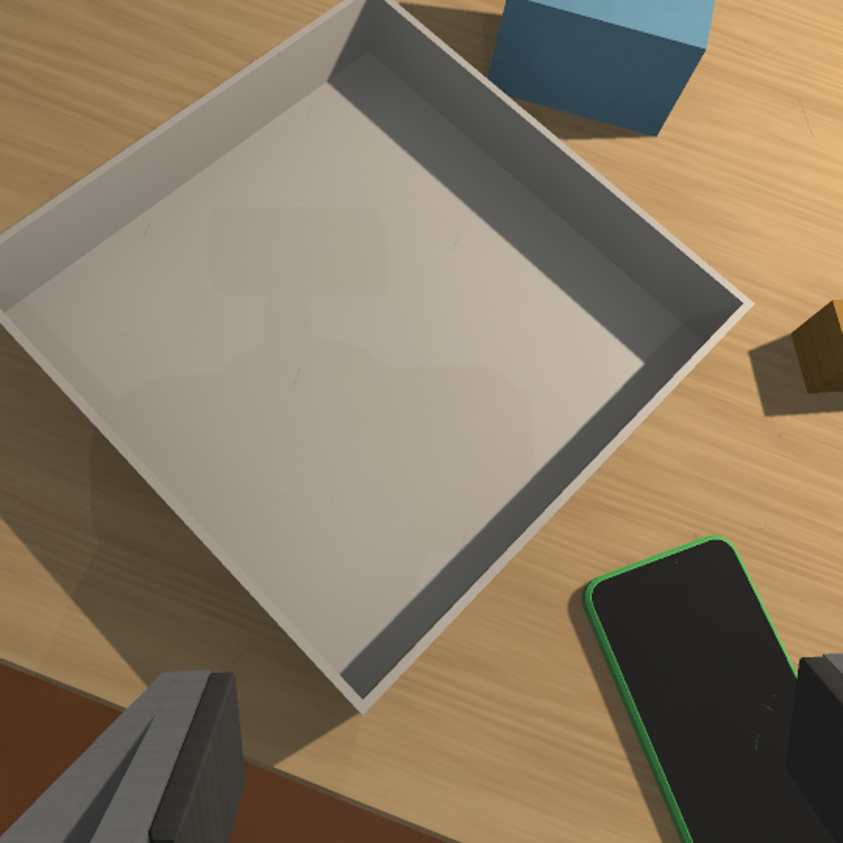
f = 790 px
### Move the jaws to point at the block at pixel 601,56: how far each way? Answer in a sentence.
Slide 8.1 cm to the right and 10.8 cm up.

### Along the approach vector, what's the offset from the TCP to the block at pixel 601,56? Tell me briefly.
32.5 cm in the pointing direction.

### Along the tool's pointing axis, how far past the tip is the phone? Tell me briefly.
19.2 cm along the approach axis.

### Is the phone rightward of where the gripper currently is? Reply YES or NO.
YES

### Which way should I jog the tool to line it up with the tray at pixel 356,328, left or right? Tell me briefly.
Easy: left.

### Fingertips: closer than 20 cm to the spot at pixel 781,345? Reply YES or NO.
NO

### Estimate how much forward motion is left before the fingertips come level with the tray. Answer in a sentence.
I'd say 27.5 cm.

